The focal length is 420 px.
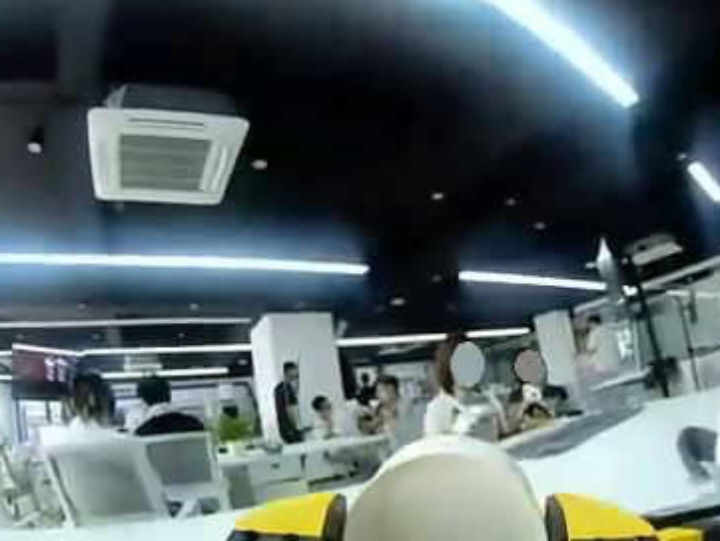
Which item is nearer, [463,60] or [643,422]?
[643,422]

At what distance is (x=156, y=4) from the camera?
5.067 feet

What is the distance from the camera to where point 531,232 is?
4.173m

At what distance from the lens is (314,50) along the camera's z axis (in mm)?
1985

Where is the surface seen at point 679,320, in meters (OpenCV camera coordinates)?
(3.570, 0.516, 3.757)

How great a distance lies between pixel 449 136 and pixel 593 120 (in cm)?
106.9

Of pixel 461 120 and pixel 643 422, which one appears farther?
pixel 461 120

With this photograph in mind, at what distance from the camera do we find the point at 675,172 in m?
3.147

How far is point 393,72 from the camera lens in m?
2.176

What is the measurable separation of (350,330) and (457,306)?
146.2 cm

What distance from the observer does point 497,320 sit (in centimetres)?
512.3

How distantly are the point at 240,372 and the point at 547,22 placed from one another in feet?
18.681

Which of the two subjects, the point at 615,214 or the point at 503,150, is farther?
the point at 615,214

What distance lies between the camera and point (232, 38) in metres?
1.827

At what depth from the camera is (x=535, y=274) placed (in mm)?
5076

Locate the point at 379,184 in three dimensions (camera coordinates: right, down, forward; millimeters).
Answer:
(138, -657, 3210)

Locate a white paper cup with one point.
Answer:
(443, 538)

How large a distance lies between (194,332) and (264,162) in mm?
3794
